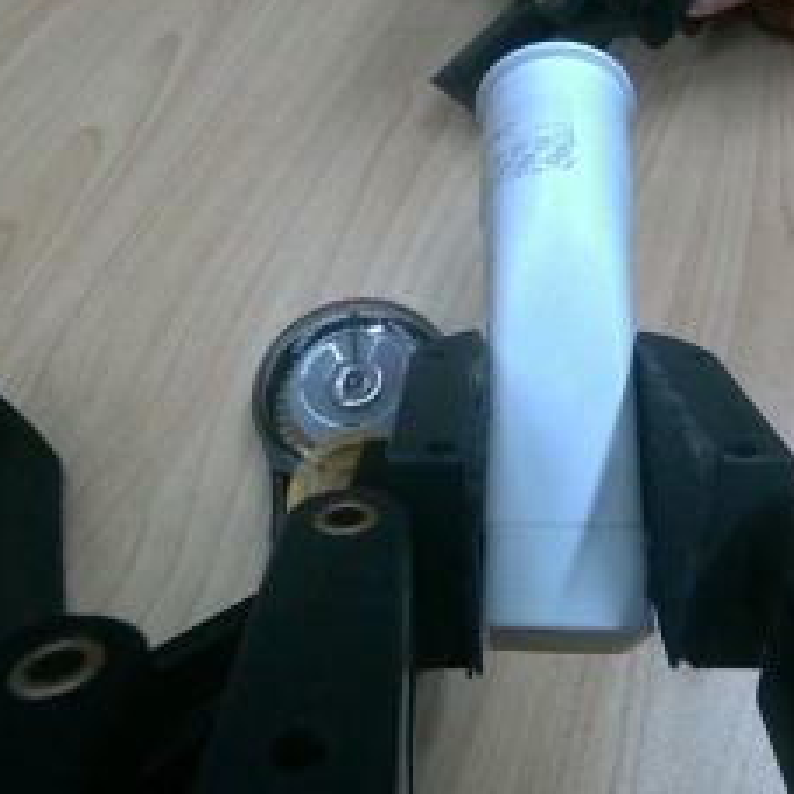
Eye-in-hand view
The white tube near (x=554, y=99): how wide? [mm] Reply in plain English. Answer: The width across the white tube near (x=554, y=99) works out to 20 millimeters.
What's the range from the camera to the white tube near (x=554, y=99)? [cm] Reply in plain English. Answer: The white tube near (x=554, y=99) is at a depth of 13.5 centimeters.
